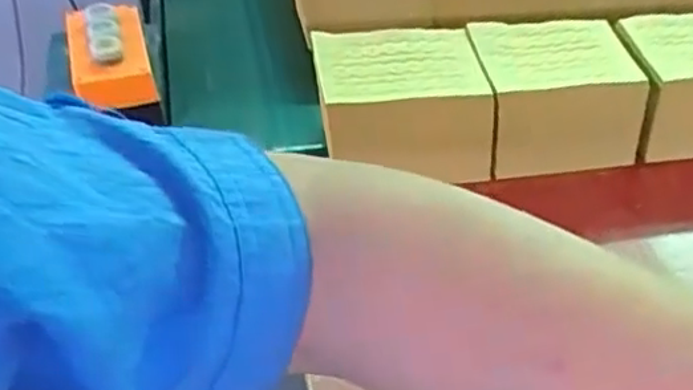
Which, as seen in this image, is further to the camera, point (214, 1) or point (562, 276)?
point (214, 1)

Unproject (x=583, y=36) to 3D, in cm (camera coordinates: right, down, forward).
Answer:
(25.0, -16.6, 81.2)

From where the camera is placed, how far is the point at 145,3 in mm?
1105

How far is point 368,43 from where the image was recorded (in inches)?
31.31

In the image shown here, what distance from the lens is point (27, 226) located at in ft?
0.690

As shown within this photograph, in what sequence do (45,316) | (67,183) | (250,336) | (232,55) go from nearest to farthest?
(45,316) < (67,183) < (250,336) < (232,55)

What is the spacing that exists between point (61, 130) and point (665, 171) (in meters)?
0.701

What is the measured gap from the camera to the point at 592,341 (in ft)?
0.770

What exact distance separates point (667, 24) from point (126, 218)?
0.765m

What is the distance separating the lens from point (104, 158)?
0.251 meters

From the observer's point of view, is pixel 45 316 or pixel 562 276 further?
pixel 562 276

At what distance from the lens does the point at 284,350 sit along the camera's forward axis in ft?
0.862

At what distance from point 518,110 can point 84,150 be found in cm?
56.8

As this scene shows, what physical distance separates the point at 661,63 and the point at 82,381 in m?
0.758

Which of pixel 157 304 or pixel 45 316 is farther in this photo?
pixel 157 304

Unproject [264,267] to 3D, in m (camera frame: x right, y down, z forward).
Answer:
(-0.025, 0.024, 0.257)

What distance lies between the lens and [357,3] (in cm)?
95.8

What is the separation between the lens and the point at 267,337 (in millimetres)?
257

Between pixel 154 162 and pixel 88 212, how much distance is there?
0.036 metres

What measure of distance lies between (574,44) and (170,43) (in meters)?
0.519

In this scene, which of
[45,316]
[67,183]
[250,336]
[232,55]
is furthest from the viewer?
[232,55]

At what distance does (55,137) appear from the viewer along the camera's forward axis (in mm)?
246

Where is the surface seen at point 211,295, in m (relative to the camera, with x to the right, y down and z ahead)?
(-0.041, 0.032, 0.249)
